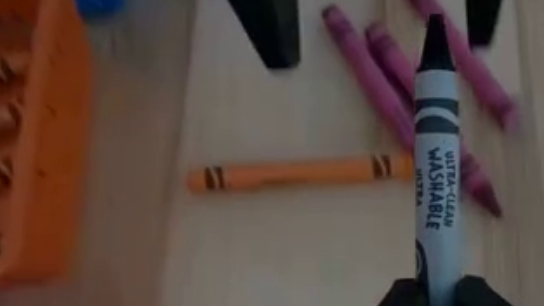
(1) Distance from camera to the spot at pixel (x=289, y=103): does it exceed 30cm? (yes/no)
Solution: No.
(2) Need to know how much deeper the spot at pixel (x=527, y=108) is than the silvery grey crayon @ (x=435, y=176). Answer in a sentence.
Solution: The spot at pixel (x=527, y=108) is more remote from the camera than the silvery grey crayon @ (x=435, y=176) by 11.8cm.
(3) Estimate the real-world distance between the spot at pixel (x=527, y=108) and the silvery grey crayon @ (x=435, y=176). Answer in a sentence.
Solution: The estimated distance from the silvery grey crayon @ (x=435, y=176) to the spot at pixel (x=527, y=108) is 14.1cm.
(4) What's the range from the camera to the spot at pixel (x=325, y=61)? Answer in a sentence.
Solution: The distance from the camera to the spot at pixel (x=325, y=61) is 23.5cm.
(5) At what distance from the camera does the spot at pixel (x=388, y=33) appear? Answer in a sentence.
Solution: In camera coordinates, the spot at pixel (x=388, y=33) has a depth of 23.3cm.
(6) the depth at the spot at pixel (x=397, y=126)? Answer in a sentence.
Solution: The z-distance from the camera to the spot at pixel (x=397, y=126) is 21.5cm.
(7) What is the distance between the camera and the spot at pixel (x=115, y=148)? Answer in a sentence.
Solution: Seen from the camera, the spot at pixel (x=115, y=148) lies at a depth of 22.9cm.
